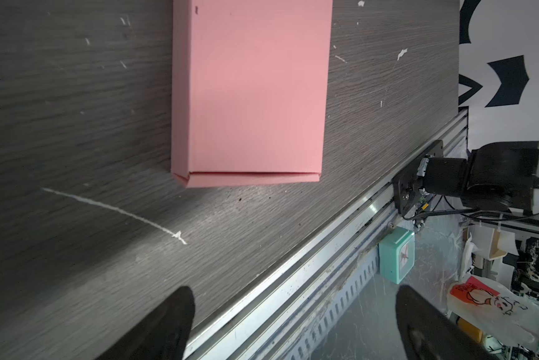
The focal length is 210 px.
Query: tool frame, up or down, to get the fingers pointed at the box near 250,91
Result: Move the gripper up.
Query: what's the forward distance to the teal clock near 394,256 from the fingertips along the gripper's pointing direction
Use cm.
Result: Estimated 16 cm.
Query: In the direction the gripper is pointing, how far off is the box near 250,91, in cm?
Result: Estimated 8 cm.
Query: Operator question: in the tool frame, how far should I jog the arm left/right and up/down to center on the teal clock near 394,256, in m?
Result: Move 0.15 m right and 0.14 m down.
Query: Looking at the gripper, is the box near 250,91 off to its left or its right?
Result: Pretty sure it's left.
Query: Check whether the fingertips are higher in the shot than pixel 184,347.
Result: Yes.
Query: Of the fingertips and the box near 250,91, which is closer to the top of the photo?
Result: The box near 250,91 is nearer the top of the photo than the fingertips.
